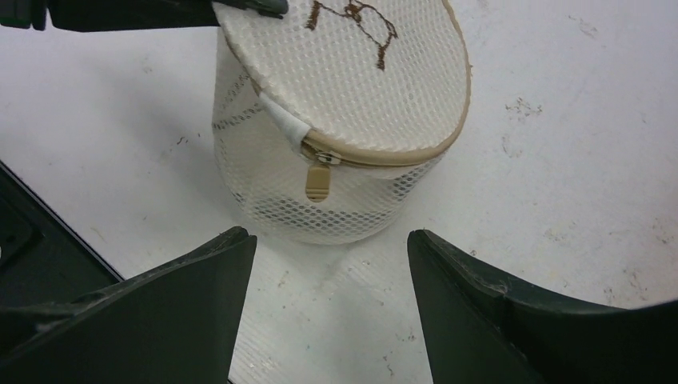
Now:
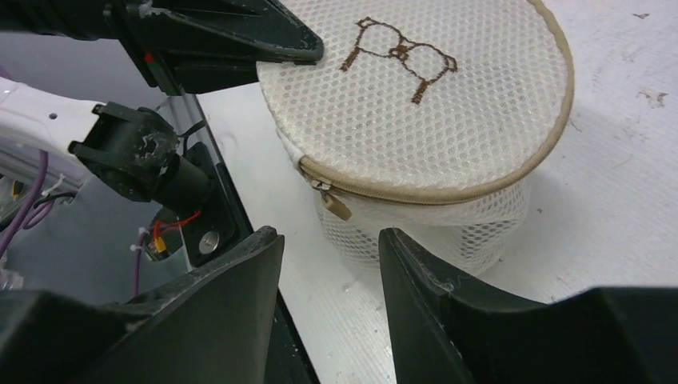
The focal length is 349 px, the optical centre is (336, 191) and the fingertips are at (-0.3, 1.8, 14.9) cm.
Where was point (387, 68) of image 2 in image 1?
[349, 29]
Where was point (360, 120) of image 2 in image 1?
[344, 86]
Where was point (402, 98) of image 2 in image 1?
[370, 63]
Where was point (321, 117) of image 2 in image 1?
[311, 83]
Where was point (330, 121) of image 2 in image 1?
[321, 88]
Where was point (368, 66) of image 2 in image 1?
[333, 26]
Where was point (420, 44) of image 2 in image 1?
[365, 5]
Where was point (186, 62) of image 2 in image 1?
out of view
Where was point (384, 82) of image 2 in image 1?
[351, 45]
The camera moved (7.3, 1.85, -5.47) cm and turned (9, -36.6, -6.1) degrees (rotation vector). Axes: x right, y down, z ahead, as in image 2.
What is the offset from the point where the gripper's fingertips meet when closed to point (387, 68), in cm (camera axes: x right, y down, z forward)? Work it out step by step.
In image 1: (349, 29)
Lens distortion: small
With the camera's turn undone = (349, 29) rotated by (-9, 36.6, 6.1) degrees = (626, 74)
Parallax in x = 626 - 387 = 239 px
Pixels from centre = 626 - 336 = 290 px
Depth = (focal length * move right - pixels from centre * move ahead) / parallax = (349 * 7.3 - 290 * (-5.47)) / 239 = (2547.7 - (-1586.3)) / 239 = 4134 / 239 = 17.3 cm
Right of the camera = (x - centre x) * depth / focal length = (387 - 336) * 17.3 / 349 = 2.5 cm
Down from the camera = (y - centre y) * depth / focal length = (68 - 191) * 17.3 / 349 = -6.1 cm
Offset = (right, down, depth) - fingertips = (2.5, -6.1, 17.3) - (-0.3, 1.8, 14.9) = (2.8, -7.9, 2.4) cm
Between the fingers? no
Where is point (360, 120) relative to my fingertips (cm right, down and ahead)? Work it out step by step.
In image 1: (344, 86)
Lens distortion: small
With the camera's turn undone = (344, 86) rotated by (-9, 36.6, 6.1) degrees = (614, 141)
Parallax in x = 614 - 360 = 254 px
Pixels from centre = 614 - 336 = 278 px
Depth = (focal length * move right - pixels from centre * move ahead) / parallax = (349 * 7.3 - 278 * (-5.47)) / 254 = (2547.7 - (-1520.66)) / 254 = 4068.36 / 254 = 16.0 cm
Right of the camera = (x - centre x) * depth / focal length = (360 - 336) * 16.0 / 349 = 1.1 cm
Down from the camera = (y - centre y) * depth / focal length = (120 - 191) * 16.0 / 349 = -3.3 cm
Offset = (right, down, depth) - fingertips = (1.1, -3.3, 16.0) - (-0.3, 1.8, 14.9) = (1.4, -5.1, 1.1) cm
Between the fingers? no
